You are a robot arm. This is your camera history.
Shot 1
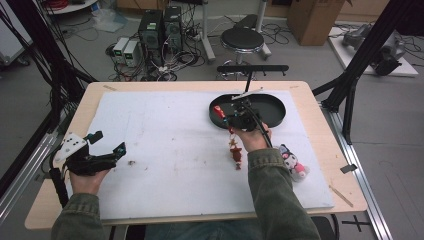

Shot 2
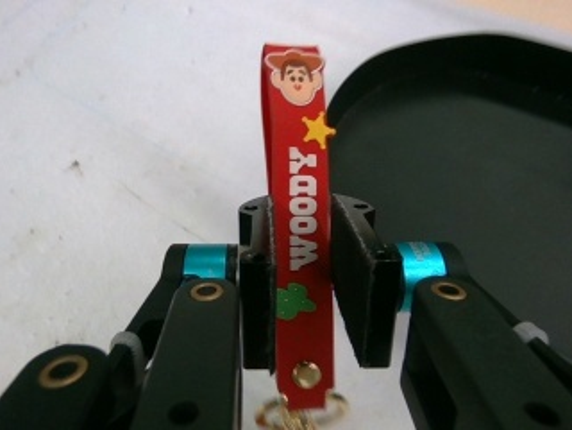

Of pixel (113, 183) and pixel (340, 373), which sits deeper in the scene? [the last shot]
Pixel (113, 183).
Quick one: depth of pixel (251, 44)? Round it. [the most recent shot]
11in.
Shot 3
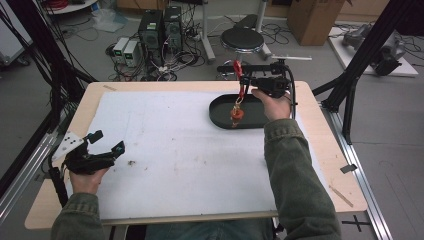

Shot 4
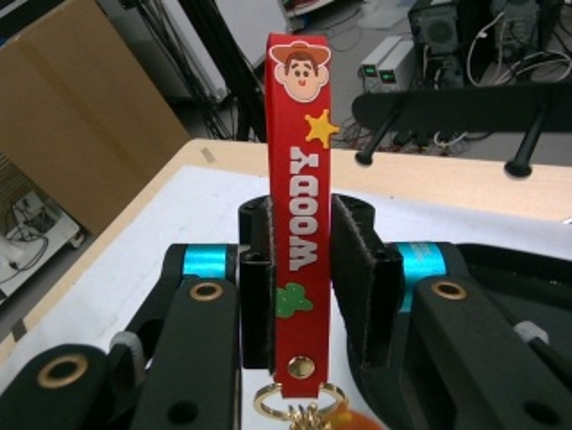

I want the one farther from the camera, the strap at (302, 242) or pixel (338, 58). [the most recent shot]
Pixel (338, 58).
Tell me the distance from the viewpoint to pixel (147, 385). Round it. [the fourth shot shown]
2in.
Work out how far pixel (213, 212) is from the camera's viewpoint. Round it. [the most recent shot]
21in.
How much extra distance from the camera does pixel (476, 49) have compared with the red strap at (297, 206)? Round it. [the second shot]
5in.
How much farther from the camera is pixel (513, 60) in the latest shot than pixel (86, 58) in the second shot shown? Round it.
45in.
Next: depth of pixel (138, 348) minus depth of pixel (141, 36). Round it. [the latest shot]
-76in.
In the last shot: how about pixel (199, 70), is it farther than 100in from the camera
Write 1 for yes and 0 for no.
0
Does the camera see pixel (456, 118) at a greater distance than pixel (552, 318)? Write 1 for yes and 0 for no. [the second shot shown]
1
